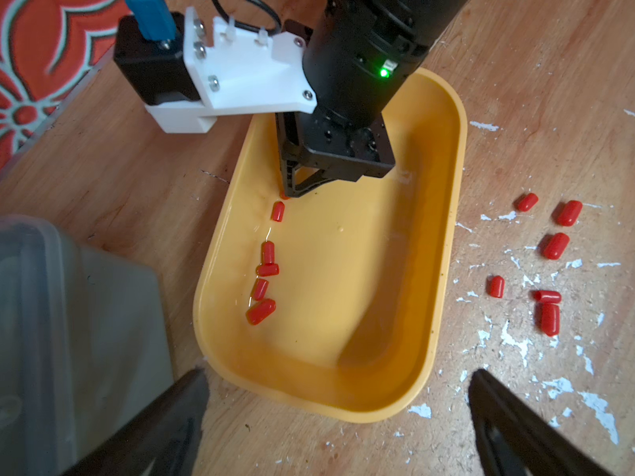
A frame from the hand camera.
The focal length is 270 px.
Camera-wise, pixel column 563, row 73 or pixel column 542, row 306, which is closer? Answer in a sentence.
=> Of pixel column 542, row 306 and pixel column 563, row 73, the one nearer the lens is pixel column 542, row 306.
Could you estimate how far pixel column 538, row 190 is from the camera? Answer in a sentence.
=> Along the camera's viewing axis, pixel column 538, row 190 is 238 mm out.
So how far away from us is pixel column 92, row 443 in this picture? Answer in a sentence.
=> Pixel column 92, row 443 lies at roughly 147 mm from the camera.
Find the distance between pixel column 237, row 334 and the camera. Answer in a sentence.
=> Pixel column 237, row 334 appears at a camera distance of 227 mm.
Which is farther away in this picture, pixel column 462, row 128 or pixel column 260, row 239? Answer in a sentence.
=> Between pixel column 462, row 128 and pixel column 260, row 239, the one lying at greater depth is pixel column 260, row 239.
